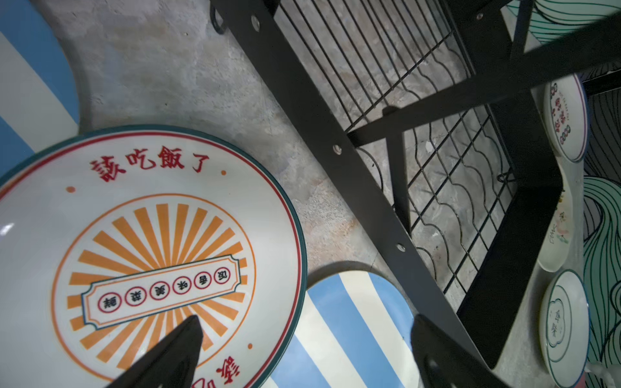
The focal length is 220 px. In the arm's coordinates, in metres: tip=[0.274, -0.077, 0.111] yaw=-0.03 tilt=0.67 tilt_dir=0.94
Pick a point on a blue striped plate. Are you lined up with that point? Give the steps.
Blue striped plate: pixel (350, 348)
Going straight down, the gripper lands at: (255, 271)
Gap right in the picture ≈ 0.101 m
Gap up in the picture ≈ -0.084 m
Picture right, in the arm's axes = (cos(yaw), sin(yaw)) = (cos(-0.03), sin(-0.03)) = (1.000, -0.030)
Picture up, in the arm's axes = (-sin(yaw), cos(yaw)) = (0.030, 1.000)
Move = gap right · picture right + gap up · picture up = 0.101 · (1.000, -0.030) + (-0.084) · (0.030, 1.000) = (0.098, -0.087) m
Goal = tip + move = (0.274, -0.077) + (0.098, -0.087) = (0.372, -0.164) m
Length of the move = √(0.098² + (-0.087)²) = 0.131 m
Lined up (within 0.02 m)? 0.131 ≥ 0.02, so no
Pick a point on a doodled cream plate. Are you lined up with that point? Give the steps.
Doodled cream plate: pixel (152, 231)
Going straight down, the gripper lands at: (255, 271)
Gap right in the picture ≈ -0.075 m
Gap up in the picture ≈ 0.034 m
Picture right, in the arm's axes = (cos(yaw), sin(yaw)) = (cos(-0.03), sin(-0.03)) = (1.000, -0.030)
Picture up, in the arm's axes = (-sin(yaw), cos(yaw)) = (0.030, 1.000)
Move = gap right · picture right + gap up · picture up = -0.075 · (1.000, -0.030) + 0.034 · (0.030, 1.000) = (-0.074, 0.036) m
Goal = tip + move = (0.274, -0.077) + (-0.074, 0.036) = (0.200, -0.041) m
Length of the move = √((-0.074)² + 0.036²) = 0.082 m
Lined up (within 0.02 m)? 0.082 ≥ 0.02, so no
